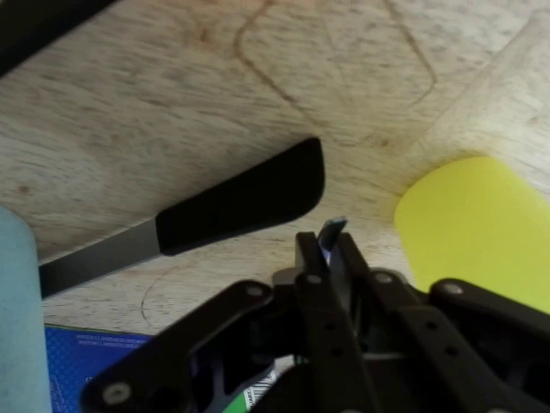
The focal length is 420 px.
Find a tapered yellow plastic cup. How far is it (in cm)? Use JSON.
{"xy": [488, 237], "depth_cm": 15.6}
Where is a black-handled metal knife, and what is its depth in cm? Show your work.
Pixel: (271, 194)
Edges: (73, 287), (324, 168)
Apparent size = √((324 - 73)² + (287 - 168)²) = 278 px
Physical size ≈ 10.9 cm
Depth = focal length · physical size / apparent size = 420 · 10.9 / 278 = 16.5 cm
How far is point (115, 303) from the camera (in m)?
0.216
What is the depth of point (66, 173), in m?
0.138
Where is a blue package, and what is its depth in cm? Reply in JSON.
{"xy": [83, 350], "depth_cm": 22.4}
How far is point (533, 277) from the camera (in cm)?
14.1
